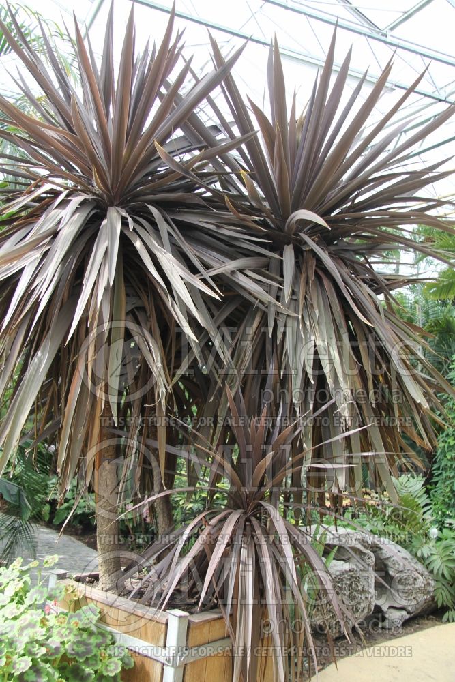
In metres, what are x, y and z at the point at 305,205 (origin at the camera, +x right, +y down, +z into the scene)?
(0.27, -0.46, 1.96)

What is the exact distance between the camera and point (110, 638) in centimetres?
162

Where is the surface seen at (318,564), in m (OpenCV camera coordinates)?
(0.24, 0.59, 1.51)

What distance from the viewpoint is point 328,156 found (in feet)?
6.04

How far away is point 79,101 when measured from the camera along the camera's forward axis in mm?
1889

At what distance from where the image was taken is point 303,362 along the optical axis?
5.70ft

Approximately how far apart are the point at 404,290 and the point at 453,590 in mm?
4476

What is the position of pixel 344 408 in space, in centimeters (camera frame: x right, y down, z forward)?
(33, 19, 160)

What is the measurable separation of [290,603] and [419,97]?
7.11 metres

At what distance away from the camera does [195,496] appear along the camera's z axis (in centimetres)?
277

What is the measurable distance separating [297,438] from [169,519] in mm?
560

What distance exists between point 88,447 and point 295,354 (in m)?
0.67

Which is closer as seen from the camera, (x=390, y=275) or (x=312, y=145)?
(x=312, y=145)

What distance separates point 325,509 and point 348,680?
1.44 metres

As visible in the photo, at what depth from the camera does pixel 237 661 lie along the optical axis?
4.77ft

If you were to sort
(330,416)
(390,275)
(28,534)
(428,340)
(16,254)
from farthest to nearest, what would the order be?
(428,340) → (28,534) → (390,275) → (330,416) → (16,254)

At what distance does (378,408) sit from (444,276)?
342cm

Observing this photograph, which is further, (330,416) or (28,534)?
(28,534)

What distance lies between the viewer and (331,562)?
129 inches

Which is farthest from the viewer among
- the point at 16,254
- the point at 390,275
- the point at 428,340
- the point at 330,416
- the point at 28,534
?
the point at 428,340

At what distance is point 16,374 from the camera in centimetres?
225

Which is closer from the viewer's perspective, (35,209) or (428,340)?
(35,209)

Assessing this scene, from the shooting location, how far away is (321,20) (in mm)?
5516
